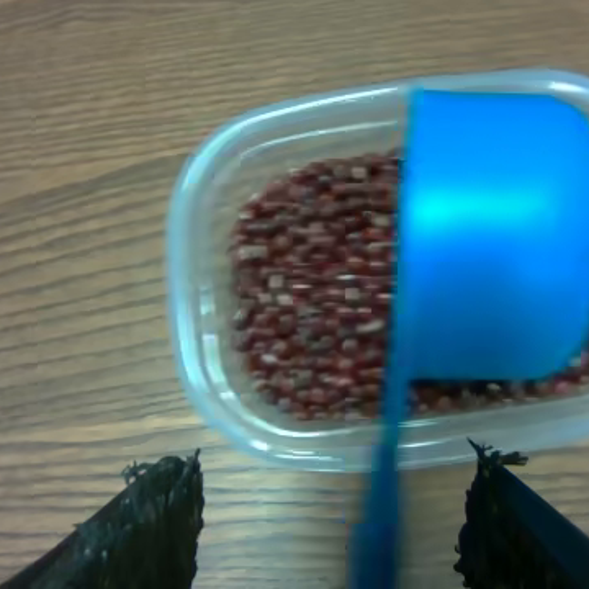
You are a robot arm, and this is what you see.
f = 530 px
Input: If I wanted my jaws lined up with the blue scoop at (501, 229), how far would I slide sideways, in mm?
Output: 37 millimeters right
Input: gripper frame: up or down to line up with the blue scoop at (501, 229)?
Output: up
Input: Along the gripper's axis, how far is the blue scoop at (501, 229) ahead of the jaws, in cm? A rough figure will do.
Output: 5 centimeters
